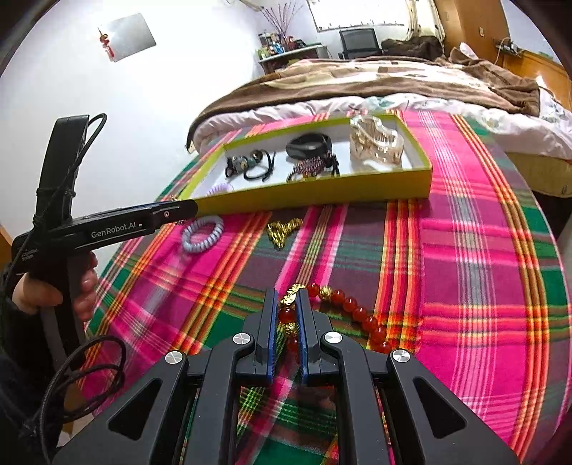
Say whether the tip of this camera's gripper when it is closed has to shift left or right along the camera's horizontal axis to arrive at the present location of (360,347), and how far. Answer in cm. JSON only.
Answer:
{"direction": "right", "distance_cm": 2.7}

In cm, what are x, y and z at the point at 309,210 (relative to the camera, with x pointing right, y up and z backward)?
(2.5, 2.9, -21.2)

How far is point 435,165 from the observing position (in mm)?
199

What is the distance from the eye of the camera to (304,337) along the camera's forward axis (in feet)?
0.26

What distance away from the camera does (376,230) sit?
17.2 centimetres

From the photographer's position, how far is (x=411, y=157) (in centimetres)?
20.9

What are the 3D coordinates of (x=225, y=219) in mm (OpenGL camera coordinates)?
(-67, 24, -247)

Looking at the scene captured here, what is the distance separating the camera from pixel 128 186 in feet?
3.63

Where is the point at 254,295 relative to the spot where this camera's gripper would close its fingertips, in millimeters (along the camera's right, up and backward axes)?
(-24, -7, -38)

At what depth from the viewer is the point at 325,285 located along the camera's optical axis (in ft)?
0.51

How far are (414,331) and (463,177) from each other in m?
0.18

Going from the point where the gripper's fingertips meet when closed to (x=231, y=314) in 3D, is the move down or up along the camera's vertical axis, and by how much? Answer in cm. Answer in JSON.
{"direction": "down", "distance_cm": 2.2}

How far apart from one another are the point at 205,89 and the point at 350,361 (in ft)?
6.78

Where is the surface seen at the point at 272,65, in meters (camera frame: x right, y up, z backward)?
(-0.141, 2.157, -2.080)

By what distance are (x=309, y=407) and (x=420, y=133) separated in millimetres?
352

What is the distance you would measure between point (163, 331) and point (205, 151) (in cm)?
40.9

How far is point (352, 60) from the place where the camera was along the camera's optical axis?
1333mm

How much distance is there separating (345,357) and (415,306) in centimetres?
8.5

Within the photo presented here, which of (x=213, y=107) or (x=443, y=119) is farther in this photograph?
(x=213, y=107)

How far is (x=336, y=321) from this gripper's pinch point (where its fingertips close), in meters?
0.04

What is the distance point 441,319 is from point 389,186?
119 mm

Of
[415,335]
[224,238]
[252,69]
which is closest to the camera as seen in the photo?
[415,335]

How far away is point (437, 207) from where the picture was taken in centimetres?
16.4

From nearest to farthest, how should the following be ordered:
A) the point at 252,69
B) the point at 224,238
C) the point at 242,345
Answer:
1. the point at 242,345
2. the point at 224,238
3. the point at 252,69

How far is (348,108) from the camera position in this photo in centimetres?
56.1

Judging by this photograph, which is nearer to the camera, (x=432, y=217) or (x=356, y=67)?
(x=432, y=217)

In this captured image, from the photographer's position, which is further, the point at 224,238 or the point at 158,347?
the point at 224,238
